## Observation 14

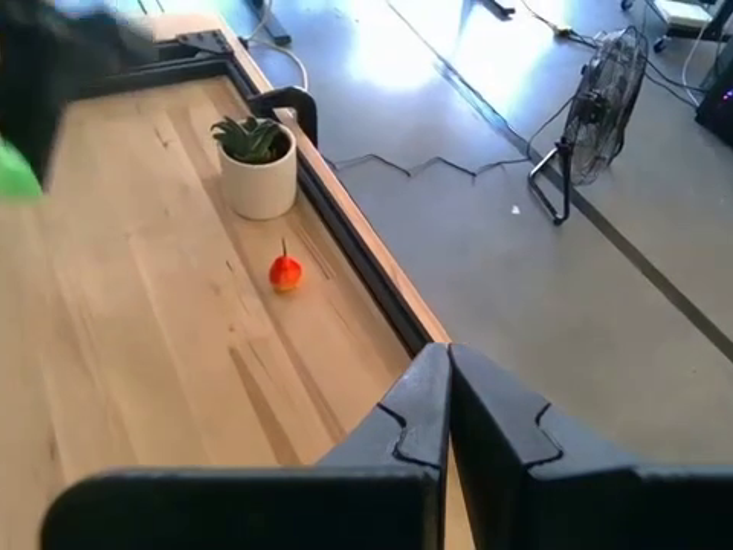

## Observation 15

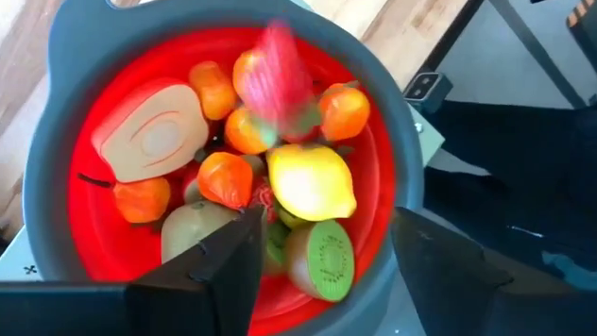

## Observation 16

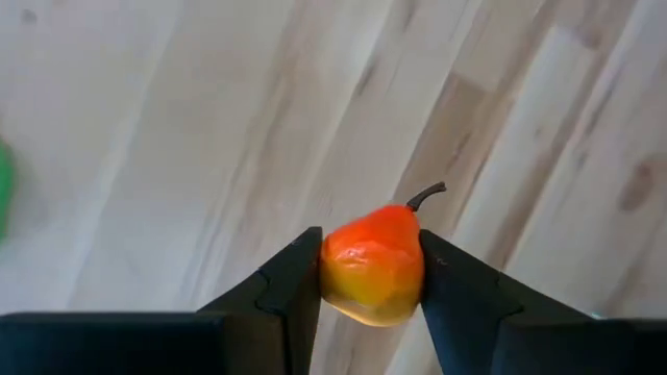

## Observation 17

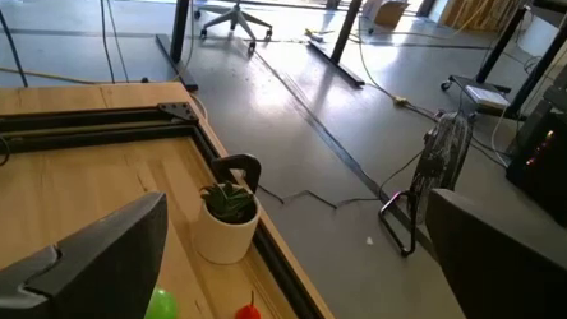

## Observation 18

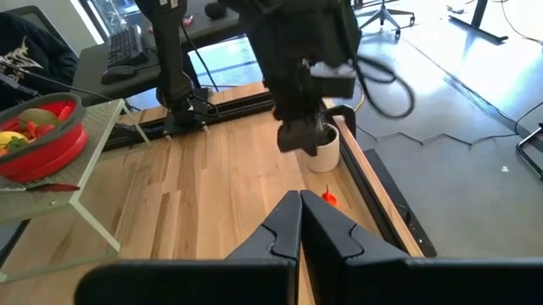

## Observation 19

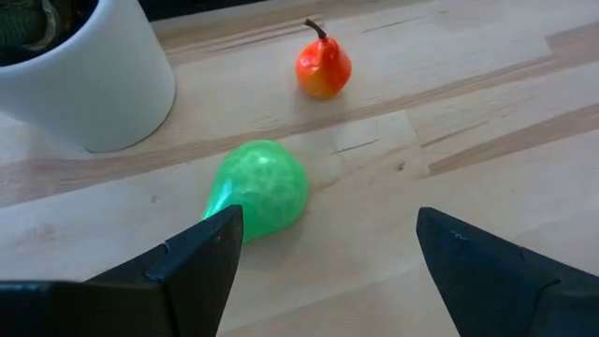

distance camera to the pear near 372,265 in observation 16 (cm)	8
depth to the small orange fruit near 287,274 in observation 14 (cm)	47
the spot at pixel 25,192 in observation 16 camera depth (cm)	16
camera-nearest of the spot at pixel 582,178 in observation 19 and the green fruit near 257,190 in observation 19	green fruit near 257,190 in observation 19
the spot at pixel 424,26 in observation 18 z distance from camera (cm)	303
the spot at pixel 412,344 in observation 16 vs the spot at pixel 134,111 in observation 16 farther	spot at pixel 412,344 in observation 16
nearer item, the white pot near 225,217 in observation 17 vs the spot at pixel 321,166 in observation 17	white pot near 225,217 in observation 17
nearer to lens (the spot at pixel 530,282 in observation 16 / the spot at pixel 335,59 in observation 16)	spot at pixel 335,59 in observation 16
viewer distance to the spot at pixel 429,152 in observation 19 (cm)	18
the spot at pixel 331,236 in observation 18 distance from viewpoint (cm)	7
